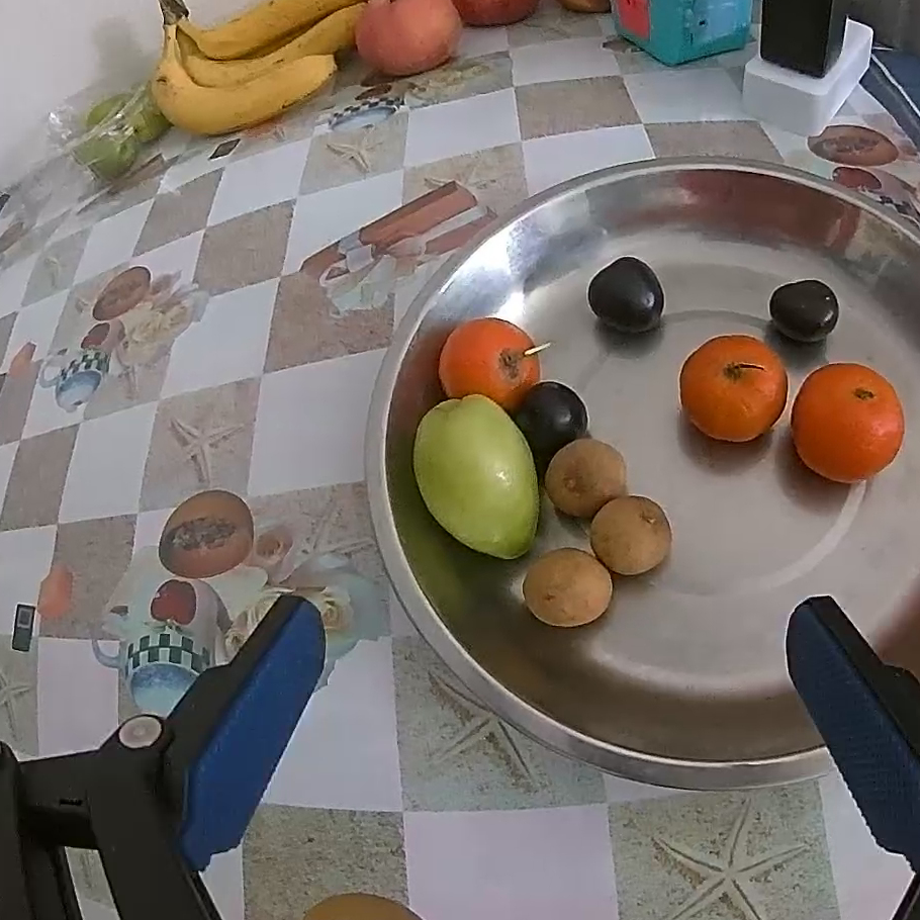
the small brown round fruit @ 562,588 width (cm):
3
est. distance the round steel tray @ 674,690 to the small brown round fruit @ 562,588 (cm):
5
